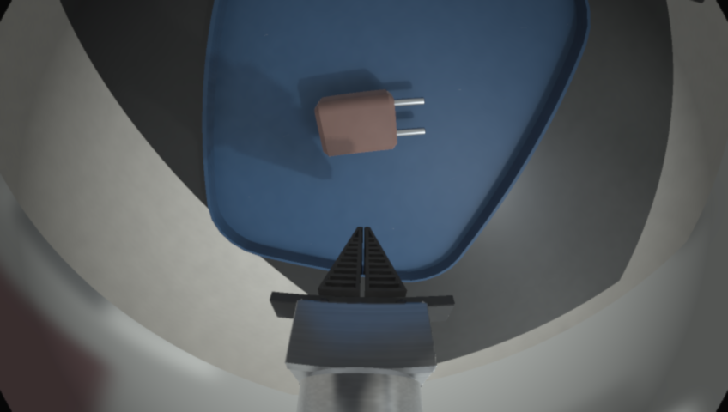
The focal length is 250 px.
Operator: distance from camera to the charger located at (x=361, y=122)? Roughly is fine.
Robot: 13 cm
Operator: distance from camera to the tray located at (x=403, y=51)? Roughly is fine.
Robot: 13 cm
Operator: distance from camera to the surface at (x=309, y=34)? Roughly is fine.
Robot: 12 cm
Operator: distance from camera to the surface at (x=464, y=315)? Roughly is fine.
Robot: 33 cm
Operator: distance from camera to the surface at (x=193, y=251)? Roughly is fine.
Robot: 139 cm
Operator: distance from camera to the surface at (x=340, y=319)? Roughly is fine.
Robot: 9 cm
